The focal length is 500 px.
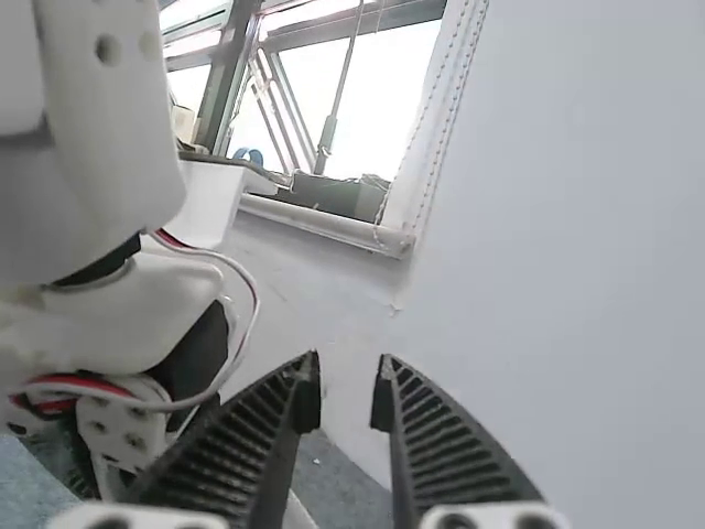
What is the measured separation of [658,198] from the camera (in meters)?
0.418

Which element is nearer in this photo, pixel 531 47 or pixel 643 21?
pixel 643 21

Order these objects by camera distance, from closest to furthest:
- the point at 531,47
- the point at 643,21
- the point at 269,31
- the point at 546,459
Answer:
the point at 546,459, the point at 643,21, the point at 531,47, the point at 269,31

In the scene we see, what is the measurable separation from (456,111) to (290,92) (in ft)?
3.096

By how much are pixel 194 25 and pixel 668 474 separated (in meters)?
2.101

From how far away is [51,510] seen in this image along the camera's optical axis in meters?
0.366

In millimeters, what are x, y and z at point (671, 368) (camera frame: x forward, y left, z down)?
(376, -232, 78)

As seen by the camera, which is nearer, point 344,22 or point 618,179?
point 618,179

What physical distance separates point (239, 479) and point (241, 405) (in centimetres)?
1.9

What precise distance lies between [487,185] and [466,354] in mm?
185

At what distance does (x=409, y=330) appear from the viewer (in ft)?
1.849

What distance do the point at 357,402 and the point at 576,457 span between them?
25.6 centimetres

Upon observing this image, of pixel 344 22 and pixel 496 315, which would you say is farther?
pixel 344 22

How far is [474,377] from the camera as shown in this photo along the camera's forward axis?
1.610 ft

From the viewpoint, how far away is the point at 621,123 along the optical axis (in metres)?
0.459

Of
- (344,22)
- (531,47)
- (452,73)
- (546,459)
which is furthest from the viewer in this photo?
(344,22)

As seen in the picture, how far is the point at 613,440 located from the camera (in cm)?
39.1

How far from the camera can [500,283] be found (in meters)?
0.499

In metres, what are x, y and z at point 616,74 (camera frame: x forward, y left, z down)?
(0.480, -0.243, -0.183)

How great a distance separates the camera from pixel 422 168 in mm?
620

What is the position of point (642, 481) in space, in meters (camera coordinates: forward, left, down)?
(0.371, -0.208, 0.161)

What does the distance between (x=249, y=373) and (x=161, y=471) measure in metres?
0.695

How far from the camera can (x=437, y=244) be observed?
57.0 centimetres
